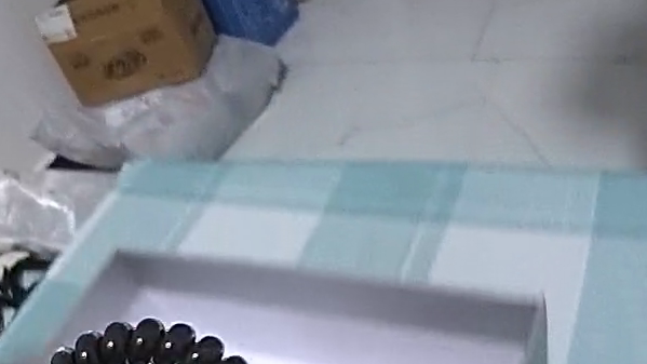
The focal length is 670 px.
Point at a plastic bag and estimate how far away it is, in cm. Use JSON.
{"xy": [202, 116], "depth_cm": 114.3}
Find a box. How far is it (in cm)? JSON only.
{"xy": [130, 28], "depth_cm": 111.7}
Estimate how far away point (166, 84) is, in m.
1.19
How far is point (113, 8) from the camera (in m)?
1.10
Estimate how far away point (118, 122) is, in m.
1.17
